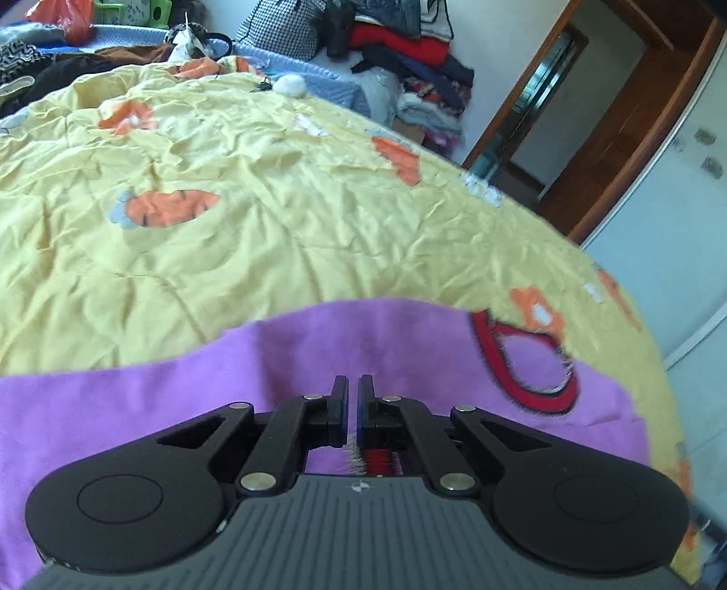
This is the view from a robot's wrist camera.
What's the distance from my viewpoint to the spot at [570, 145], in cm? Answer in a sentence.
Relative to the camera, the spot at [570, 145] sits at a depth of 303.1 centimeters.

Need the closer of the spot at [574, 79] and the spot at [169, 194] to the camera. Answer in a sentence.
In the comparison between the spot at [574, 79] and the spot at [169, 194], the closer to the camera is the spot at [169, 194].

The spot at [221, 390] from the spot at [258, 425], distance, in cm? Answer in a sentence.
The spot at [258, 425] lies at a distance from the spot at [221, 390] of about 10.2 centimeters.

